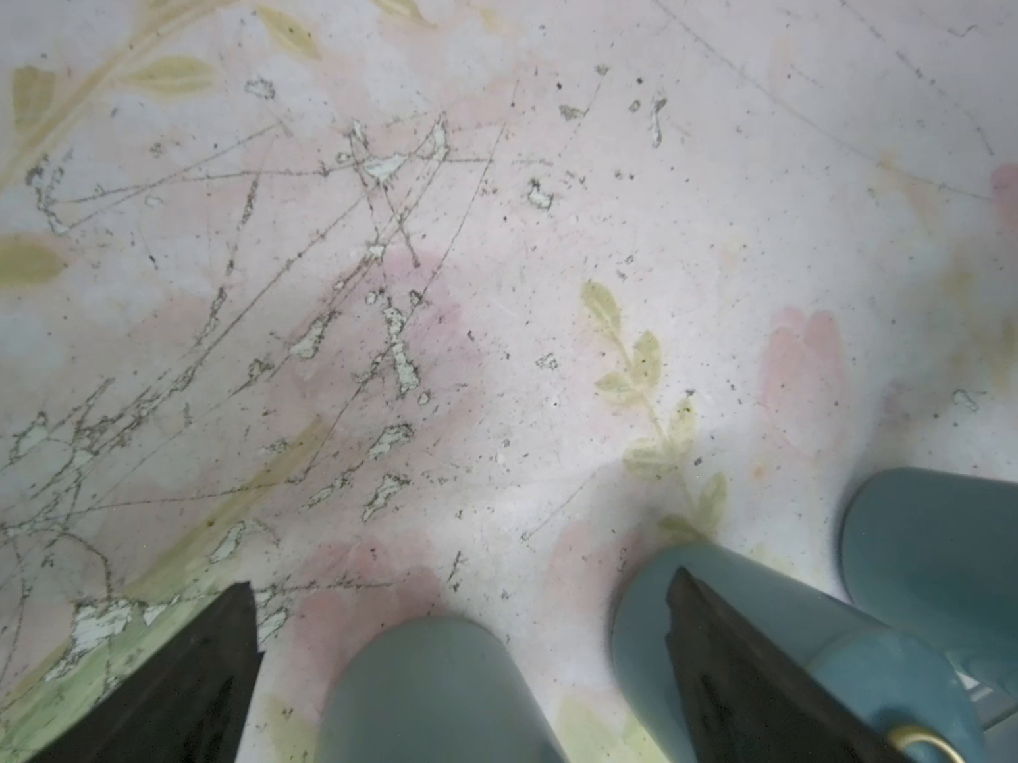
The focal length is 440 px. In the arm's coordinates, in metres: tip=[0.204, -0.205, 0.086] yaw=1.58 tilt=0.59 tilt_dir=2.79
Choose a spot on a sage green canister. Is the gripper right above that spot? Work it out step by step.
Sage green canister: pixel (972, 561)
Going straight down, the gripper lands at: (421, 515)
Gap right in the picture: about 0.194 m
Gap up in the picture: about -0.015 m
Picture right, in the arm's axes = (cos(yaw), sin(yaw)) = (cos(1.58), sin(1.58)) = (-0.009, 1.000)
Picture up, in the arm's axes = (-sin(yaw), cos(yaw)) = (-1.000, -0.009)
Move = gap right * picture right + gap up * picture up = 0.194 * (-0.009, 1.000) + (-0.015) * (-1.000, -0.009) = (0.013, 0.194) m
Goal = tip + move = (0.204, -0.205) + (0.013, 0.194) = (0.217, -0.011) m
Distance to move = sqrt(0.013^2 + 0.194^2) = 0.194 m
Lined up (within 0.02 m)? 0.194 >= 0.02, so no
